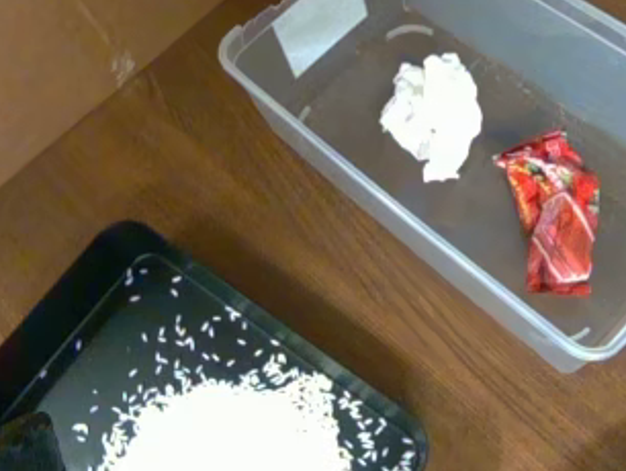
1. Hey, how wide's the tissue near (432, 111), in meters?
Close to 0.072 meters.
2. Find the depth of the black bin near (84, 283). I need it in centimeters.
Estimated at 45.1 centimeters.
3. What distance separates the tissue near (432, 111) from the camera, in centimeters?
Maybe 48.4 centimeters.
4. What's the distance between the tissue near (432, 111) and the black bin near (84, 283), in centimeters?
Close to 27.0 centimeters.
